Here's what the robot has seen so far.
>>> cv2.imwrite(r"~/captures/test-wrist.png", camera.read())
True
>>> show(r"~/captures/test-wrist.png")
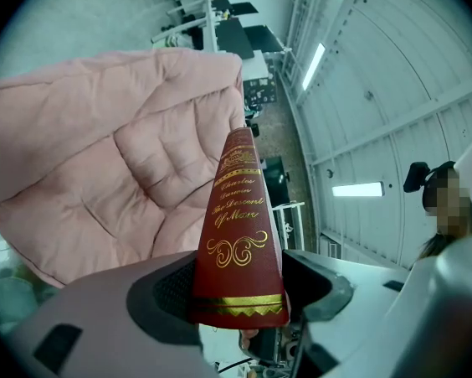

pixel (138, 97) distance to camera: 0.7 ft
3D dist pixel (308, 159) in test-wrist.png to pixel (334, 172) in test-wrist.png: 2.8 ft
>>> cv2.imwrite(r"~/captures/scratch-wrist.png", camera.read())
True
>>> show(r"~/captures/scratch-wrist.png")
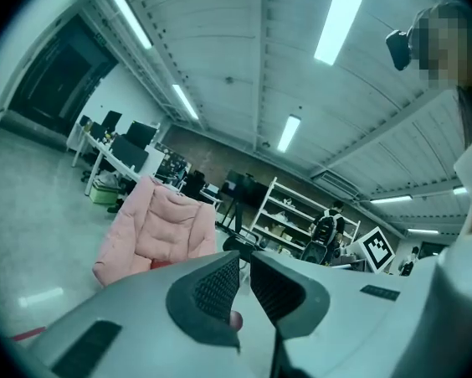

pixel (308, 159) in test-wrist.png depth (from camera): 10.2 ft
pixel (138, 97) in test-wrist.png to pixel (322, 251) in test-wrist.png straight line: 13.7 ft
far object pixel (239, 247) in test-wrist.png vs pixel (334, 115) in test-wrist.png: pixel (334, 115) in test-wrist.png
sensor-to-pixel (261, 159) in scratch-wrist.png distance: 12.3 ft
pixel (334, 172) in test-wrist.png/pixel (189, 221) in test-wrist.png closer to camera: pixel (189, 221) in test-wrist.png
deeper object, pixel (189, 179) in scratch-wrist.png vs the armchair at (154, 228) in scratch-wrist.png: pixel (189, 179) in scratch-wrist.png
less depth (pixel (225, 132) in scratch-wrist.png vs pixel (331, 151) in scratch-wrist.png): pixel (331, 151) in scratch-wrist.png
